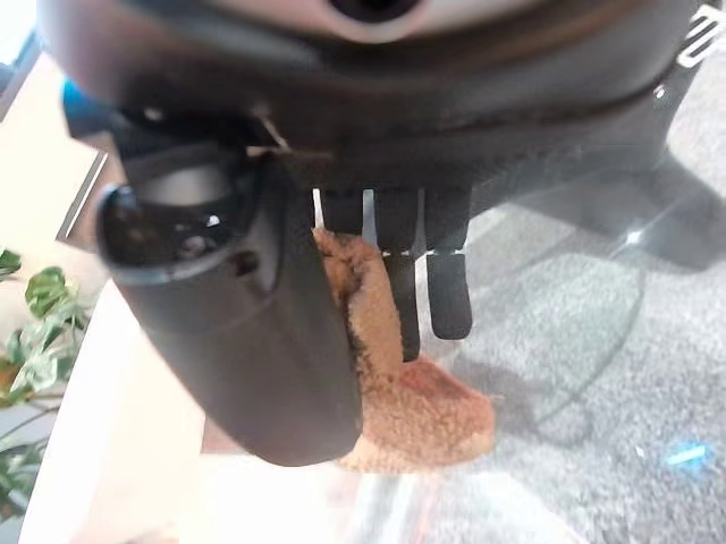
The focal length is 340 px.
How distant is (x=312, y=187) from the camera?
0.234 ft

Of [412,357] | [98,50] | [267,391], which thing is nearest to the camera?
[98,50]

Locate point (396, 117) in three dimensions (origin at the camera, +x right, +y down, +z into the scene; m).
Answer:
(0.005, -0.025, 0.051)

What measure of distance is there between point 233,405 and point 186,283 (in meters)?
0.030

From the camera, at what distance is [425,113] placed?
5.0 centimetres

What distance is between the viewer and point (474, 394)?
0.116 metres

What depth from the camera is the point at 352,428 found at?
0.284 ft

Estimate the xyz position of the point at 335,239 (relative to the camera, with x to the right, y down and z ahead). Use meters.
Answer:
(-0.008, -0.013, 0.102)

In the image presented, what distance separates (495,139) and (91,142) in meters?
0.063

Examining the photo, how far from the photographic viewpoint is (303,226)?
63 mm

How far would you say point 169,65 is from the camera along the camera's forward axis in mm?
42

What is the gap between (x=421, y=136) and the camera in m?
0.055

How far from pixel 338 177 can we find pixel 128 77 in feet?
0.114

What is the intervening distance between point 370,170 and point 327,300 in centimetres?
2.7

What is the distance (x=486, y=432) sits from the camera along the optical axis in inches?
4.28

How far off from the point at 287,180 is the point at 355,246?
42 millimetres

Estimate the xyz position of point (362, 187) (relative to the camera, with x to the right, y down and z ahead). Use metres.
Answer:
(0.000, -0.020, 0.073)

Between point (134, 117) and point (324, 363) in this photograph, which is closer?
point (134, 117)

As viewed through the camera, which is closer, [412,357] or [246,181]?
[246,181]

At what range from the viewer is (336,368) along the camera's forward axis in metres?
0.075

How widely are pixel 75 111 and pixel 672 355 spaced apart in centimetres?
50.6

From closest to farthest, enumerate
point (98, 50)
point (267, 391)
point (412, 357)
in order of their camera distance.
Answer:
point (98, 50)
point (267, 391)
point (412, 357)
